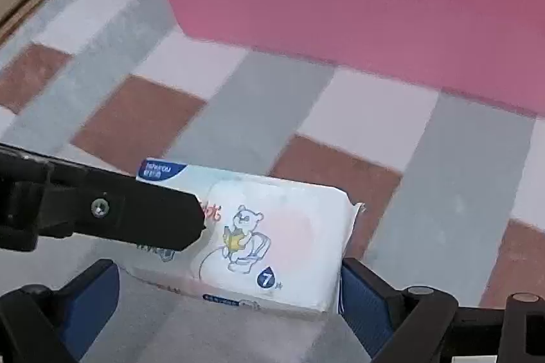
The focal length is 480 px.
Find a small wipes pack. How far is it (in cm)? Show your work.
Pixel: (269, 247)
Opposite edges: (230, 304), (250, 175)
Span in pixels = √((250 - 230)² + (304 - 175)²) = 131 px
Real span ≈ 3.8 cm
Distance = focal length × real span / span in pixels = 480 × 3.8 / 131 = 13.9 cm
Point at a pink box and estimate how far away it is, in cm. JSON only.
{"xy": [498, 20], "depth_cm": 20.6}
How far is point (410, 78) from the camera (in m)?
0.273
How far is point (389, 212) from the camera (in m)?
0.233
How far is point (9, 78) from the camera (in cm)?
36.9
